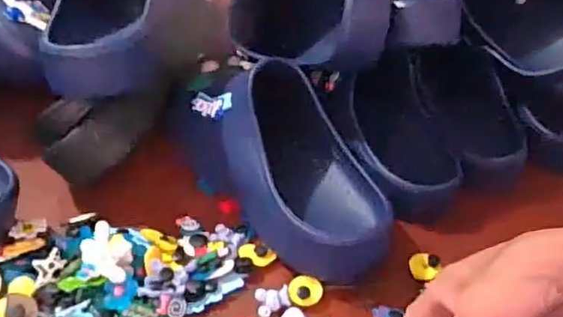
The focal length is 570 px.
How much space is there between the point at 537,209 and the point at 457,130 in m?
0.105

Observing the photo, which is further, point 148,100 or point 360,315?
point 148,100

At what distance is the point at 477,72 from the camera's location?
0.543 meters

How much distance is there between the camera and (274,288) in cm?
42.4

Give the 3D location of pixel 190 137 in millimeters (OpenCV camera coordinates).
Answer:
(-82, -19, 524)

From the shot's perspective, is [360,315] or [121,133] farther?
[121,133]

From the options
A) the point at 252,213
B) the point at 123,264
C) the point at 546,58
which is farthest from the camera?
the point at 546,58

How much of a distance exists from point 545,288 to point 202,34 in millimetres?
430

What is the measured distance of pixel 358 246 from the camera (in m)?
0.431

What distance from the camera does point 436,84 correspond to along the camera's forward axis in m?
0.547

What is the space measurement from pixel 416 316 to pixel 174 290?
0.556 feet

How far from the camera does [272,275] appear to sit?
441mm

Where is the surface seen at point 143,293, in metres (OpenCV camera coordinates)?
(-0.094, 0.092, 0.407)

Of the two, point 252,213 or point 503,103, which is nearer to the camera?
point 252,213

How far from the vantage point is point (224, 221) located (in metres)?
0.500

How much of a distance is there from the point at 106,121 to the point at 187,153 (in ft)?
0.245

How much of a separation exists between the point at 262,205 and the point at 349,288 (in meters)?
0.096

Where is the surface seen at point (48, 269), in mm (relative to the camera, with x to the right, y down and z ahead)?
(-164, 78, 425)

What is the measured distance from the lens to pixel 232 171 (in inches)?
19.10

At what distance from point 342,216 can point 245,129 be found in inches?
4.22

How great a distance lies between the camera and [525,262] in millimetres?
284

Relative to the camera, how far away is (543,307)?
28.5 centimetres

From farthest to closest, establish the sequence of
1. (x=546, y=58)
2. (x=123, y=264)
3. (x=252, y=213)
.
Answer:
(x=546, y=58), (x=252, y=213), (x=123, y=264)
